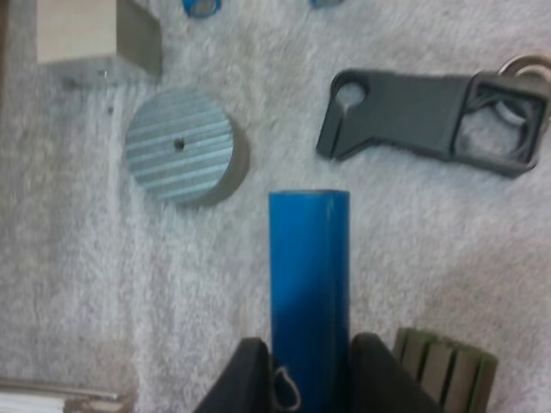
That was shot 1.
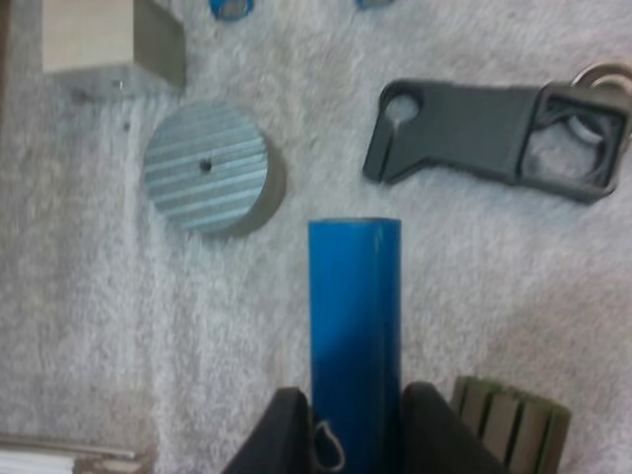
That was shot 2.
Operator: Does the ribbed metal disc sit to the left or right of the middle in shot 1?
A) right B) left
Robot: B
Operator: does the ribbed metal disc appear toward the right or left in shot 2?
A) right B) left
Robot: B
